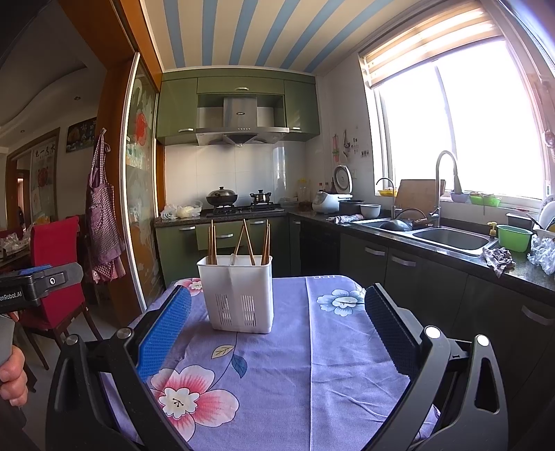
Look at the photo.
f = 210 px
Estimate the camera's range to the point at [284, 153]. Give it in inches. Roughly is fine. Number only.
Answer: 100
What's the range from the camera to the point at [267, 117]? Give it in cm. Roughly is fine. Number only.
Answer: 238
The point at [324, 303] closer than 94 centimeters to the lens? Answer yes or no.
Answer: Yes.
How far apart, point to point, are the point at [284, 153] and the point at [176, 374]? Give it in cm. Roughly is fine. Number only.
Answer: 257
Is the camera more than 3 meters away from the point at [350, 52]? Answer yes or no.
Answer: No.
